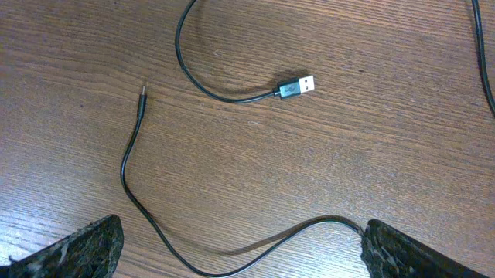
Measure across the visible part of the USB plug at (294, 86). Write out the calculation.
True size ~ 3.2 cm
Edges: (275, 92), (313, 82)
Size in pixels = sqrt((313 - 275)**2 + (92 - 82)**2) = 39 px
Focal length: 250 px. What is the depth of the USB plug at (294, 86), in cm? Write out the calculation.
Depth = focal length * true size / size in pixels = 250 * 3.2 / 39 = 20.5 cm
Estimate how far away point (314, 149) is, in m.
0.214
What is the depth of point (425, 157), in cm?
20.8
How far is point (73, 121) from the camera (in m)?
0.229
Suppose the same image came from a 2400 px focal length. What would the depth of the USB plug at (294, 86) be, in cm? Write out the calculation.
Depth = focal length * true size / size in pixels = 2400 * 3.2 / 39 = 196.9 cm
